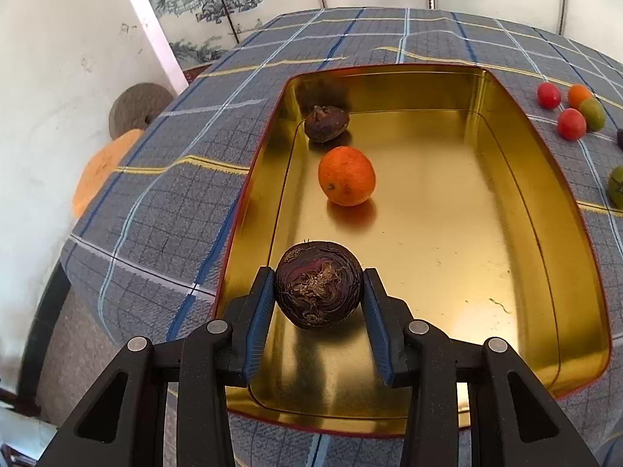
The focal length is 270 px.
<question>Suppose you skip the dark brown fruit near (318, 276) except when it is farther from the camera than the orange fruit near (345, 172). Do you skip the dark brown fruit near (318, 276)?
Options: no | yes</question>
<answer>yes</answer>
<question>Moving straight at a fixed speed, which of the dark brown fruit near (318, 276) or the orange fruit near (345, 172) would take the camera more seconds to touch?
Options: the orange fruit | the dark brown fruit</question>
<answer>the orange fruit</answer>
